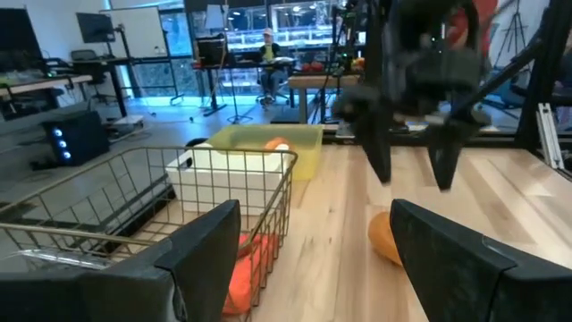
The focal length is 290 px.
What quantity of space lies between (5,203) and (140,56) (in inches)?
102.52

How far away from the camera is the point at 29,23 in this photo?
123.97 inches

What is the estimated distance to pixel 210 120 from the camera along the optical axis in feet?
13.352

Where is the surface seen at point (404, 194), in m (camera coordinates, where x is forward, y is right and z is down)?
(0.517, 0.207, 0.055)

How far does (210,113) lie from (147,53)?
127.2 cm

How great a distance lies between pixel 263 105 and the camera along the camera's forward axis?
4228 mm

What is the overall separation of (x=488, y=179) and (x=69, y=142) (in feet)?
12.547

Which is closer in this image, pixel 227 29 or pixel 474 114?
pixel 474 114

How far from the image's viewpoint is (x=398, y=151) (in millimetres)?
698

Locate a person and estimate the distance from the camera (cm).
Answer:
[266,55], 374.2 cm

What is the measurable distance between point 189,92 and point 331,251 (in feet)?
14.546

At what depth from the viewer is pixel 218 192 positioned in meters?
0.472

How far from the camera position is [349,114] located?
32.2 cm

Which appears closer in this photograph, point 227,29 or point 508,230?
point 508,230

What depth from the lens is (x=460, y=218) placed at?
1.444ft

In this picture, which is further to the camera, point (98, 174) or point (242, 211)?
point (98, 174)

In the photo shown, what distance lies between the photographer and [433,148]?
1.160ft

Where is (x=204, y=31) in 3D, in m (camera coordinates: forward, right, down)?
(4.112, -1.206, -1.883)
